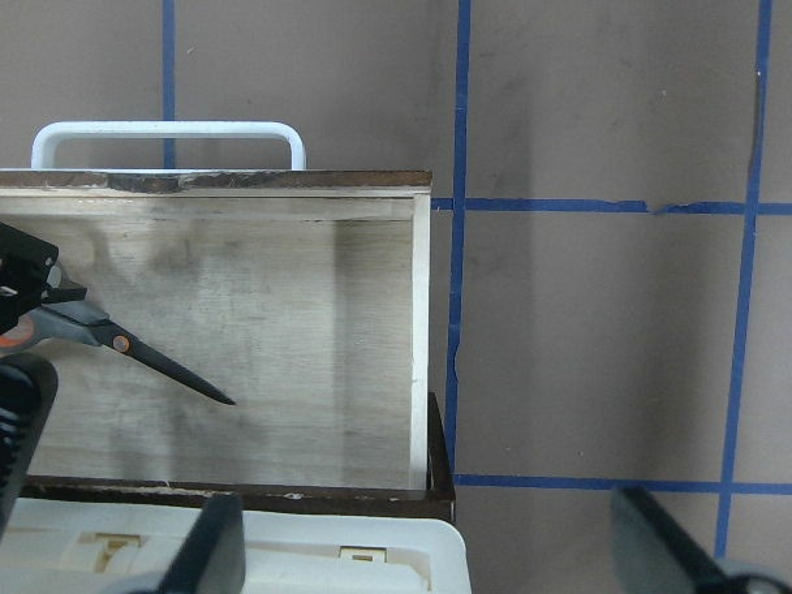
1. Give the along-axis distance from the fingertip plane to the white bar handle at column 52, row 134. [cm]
21.8cm
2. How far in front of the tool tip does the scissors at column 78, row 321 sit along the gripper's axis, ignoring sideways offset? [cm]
21.0cm
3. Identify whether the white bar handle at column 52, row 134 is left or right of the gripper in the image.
left
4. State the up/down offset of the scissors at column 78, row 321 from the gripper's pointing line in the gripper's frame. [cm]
up 1.3cm
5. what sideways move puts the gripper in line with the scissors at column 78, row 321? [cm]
left 19.7cm
